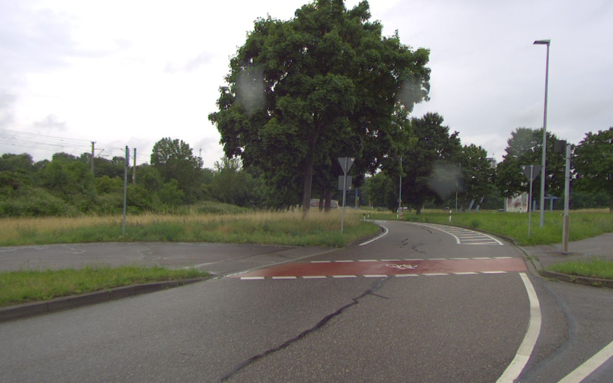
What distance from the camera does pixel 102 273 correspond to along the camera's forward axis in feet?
26.3

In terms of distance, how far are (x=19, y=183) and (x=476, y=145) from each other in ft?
228

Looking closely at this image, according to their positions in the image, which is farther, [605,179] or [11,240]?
[605,179]

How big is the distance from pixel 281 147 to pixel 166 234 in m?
6.31

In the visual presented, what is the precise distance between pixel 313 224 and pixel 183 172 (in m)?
63.2

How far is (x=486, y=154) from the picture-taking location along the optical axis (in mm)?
76097

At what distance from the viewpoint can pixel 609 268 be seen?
8.96 meters

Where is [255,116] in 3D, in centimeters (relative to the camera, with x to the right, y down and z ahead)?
(-226, -314, 1859)

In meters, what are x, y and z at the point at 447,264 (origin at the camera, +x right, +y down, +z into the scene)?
(3.60, 1.80, 11.17)

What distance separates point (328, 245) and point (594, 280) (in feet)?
29.8

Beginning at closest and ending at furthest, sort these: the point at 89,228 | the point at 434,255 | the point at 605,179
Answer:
1. the point at 434,255
2. the point at 89,228
3. the point at 605,179

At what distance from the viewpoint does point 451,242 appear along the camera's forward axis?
17771 mm

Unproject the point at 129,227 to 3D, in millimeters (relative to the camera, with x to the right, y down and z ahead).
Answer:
(-6496, 1274, 15373)

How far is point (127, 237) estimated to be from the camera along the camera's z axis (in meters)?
13.9

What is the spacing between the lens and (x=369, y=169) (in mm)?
35844

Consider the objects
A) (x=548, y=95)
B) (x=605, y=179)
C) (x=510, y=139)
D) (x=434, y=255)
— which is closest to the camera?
(x=434, y=255)

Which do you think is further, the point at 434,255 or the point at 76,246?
the point at 434,255

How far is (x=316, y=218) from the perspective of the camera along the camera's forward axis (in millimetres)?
23753

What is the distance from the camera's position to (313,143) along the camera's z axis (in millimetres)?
22079

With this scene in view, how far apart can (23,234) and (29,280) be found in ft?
27.1

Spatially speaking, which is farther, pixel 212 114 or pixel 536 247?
pixel 212 114

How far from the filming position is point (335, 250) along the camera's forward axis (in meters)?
14.7

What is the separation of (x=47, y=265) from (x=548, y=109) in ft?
67.4
